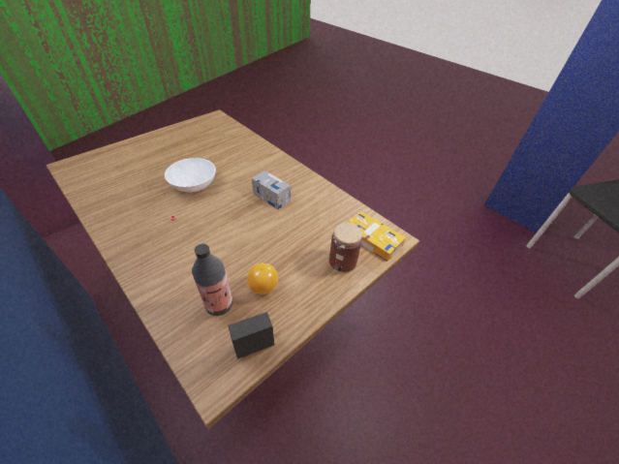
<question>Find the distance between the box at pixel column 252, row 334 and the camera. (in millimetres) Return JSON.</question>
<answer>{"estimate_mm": 662}</answer>
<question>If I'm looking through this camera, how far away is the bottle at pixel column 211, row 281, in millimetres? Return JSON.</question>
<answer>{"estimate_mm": 685}</answer>
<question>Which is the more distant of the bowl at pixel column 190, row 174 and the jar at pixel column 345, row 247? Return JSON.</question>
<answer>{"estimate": "bowl"}</answer>
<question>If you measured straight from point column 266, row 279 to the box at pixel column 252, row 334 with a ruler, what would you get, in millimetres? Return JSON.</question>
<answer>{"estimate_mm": 159}</answer>
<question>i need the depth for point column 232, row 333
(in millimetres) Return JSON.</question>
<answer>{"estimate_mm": 658}</answer>
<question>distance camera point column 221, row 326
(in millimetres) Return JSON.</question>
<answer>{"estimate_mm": 766}</answer>
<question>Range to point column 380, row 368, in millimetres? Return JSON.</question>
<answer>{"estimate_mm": 1443}</answer>
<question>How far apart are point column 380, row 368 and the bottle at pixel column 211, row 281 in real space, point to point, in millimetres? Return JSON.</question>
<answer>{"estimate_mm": 1062}</answer>
